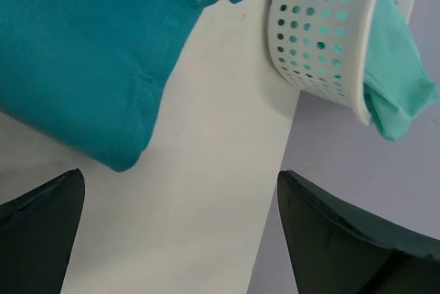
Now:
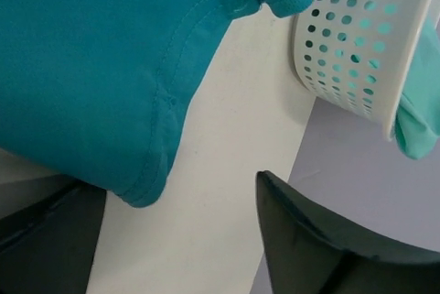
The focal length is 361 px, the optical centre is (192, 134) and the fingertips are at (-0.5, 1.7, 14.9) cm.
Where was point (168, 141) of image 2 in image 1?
[145, 114]
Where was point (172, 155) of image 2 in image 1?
[150, 126]
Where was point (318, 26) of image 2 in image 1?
[287, 19]
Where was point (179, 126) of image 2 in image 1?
[156, 102]
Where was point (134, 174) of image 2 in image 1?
[110, 138]
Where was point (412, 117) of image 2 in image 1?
[384, 100]
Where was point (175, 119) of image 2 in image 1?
[151, 95]
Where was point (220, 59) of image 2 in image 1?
[194, 49]
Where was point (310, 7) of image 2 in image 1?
[279, 4]
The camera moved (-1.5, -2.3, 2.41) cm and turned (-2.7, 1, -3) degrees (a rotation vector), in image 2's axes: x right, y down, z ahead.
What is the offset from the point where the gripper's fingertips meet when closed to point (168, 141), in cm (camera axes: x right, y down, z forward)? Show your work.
Same point in image 1: (145, 114)
Lens distortion: small
With the camera's turn undone = (145, 114) rotated by (2.7, -1, 3) degrees = (140, 94)
Shift in y = 94 - 141 = -47 px
Pixels from centre = 94 - 134 = -40 px
Depth = (focal length · move down - pixels from centre · move ahead) / shift = (361 · (-2.3) - (-40) · 2.41) / (-47) = (-830.3 - (-96.4)) / (-47) = -733.9 / (-47) = 15.6 cm
Right of the camera = (x - centre x) · depth / focal length = (168 - 192) · 15.6 / 361 = -1.0 cm
Down from the camera = (y - centre y) · depth / focal length = (141 - 134) · 15.6 / 361 = 0.3 cm
Offset = (right, down, depth) - fingertips = (-1.0, 0.3, 15.6) - (-0.5, 1.7, 14.9) = (-0.5, -1.4, 0.7) cm
Between the fingers? maybe
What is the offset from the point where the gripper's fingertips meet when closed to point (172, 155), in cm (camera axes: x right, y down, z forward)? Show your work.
Same point in image 1: (150, 126)
Lens distortion: small
With the camera's turn undone = (150, 126) rotated by (2.7, -1, 3) degrees = (144, 107)
Shift in y = 107 - 155 = -48 px
Pixels from centre = 107 - 134 = -27 px
Depth = (focal length · move down - pixels from centre · move ahead) / shift = (361 · (-2.3) - (-27) · 2.41) / (-48) = (-830.3 - (-65.07)) / (-48) = -765.23 / (-48) = 15.9 cm
Right of the camera = (x - centre x) · depth / focal length = (172 - 192) · 15.9 / 361 = -0.9 cm
Down from the camera = (y - centre y) · depth / focal length = (155 - 134) · 15.9 / 361 = 0.9 cm
Offset = (right, down, depth) - fingertips = (-0.9, 0.9, 15.9) - (-0.5, 1.7, 14.9) = (-0.4, -0.8, 1.0) cm
Between the fingers? maybe
